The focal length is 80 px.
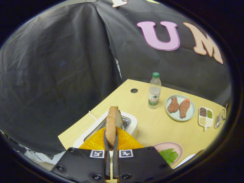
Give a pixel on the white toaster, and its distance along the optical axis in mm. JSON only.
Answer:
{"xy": [133, 123], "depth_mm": 204}

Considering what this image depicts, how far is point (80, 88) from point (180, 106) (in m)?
0.698

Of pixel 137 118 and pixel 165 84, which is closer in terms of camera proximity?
pixel 137 118

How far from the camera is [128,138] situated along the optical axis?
0.096m

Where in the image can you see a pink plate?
(177, 146)

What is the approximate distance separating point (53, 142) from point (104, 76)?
3.029 feet

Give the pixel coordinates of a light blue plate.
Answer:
(188, 116)

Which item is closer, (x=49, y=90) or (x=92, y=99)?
(x=49, y=90)

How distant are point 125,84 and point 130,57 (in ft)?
0.861

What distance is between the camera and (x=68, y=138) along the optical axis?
0.974 ft

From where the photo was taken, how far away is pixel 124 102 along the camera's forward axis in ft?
1.665

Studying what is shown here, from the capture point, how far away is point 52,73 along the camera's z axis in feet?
1.297

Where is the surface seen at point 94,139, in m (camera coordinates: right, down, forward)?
(-0.035, 0.072, 0.088)

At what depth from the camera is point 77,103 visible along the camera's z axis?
1.951 ft

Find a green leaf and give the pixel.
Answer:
(168, 155)

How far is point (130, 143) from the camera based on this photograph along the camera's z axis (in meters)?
0.083

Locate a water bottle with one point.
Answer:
(154, 91)

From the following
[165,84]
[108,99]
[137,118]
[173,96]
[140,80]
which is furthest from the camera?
[140,80]

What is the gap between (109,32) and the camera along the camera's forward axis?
53.7 centimetres

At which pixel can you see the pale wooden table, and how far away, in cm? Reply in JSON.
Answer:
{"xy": [158, 127], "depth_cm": 33.3}

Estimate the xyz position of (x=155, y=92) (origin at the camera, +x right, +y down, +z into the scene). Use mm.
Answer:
(155, 3, 364)

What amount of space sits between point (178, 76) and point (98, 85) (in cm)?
66.9

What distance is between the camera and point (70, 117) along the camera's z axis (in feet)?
1.859
